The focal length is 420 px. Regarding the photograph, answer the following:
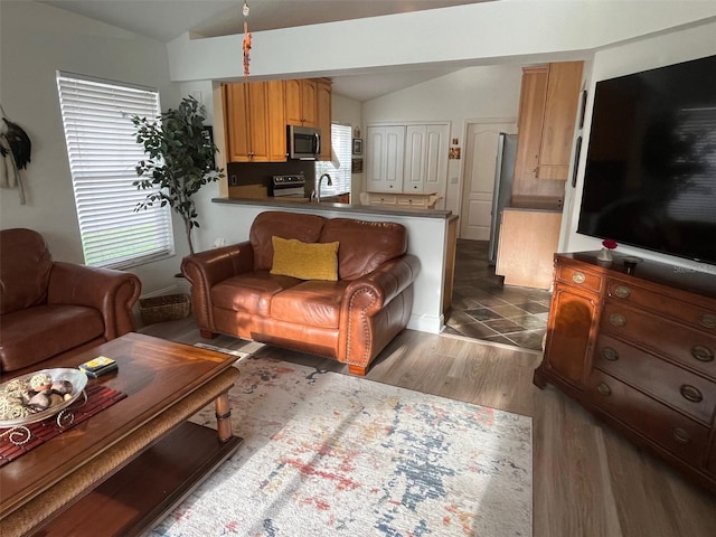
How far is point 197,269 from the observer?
3088 millimetres

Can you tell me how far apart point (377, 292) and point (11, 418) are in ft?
5.77

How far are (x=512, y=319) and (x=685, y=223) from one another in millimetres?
1875

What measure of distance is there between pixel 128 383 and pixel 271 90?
3.83 meters

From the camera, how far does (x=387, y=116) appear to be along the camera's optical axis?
294 inches

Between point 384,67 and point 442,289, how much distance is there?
179 centimetres

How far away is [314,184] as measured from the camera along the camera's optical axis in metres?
6.41

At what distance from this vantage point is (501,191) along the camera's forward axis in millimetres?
5238

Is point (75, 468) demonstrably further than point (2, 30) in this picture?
No

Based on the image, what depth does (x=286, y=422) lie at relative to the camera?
88.4 inches

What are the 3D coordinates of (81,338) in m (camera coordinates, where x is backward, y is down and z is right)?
(-2.53, 0.43, -1.68)

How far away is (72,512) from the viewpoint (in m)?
1.54

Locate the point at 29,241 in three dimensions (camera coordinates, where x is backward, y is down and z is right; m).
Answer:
(-2.78, -0.18, -2.20)

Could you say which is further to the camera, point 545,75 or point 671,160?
point 545,75

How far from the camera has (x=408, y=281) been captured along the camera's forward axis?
3059mm

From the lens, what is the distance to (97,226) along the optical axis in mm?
3488

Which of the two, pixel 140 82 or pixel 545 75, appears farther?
pixel 545 75

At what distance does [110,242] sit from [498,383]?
3.33 metres

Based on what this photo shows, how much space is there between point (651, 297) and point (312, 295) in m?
1.87

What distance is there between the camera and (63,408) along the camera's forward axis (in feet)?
4.70

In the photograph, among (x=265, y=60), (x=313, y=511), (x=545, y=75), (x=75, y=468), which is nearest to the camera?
(x=75, y=468)

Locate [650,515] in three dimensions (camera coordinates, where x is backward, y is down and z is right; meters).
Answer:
(-1.68, 1.00, 1.18)

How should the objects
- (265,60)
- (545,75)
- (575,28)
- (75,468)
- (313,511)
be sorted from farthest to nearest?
1. (545,75)
2. (265,60)
3. (575,28)
4. (313,511)
5. (75,468)
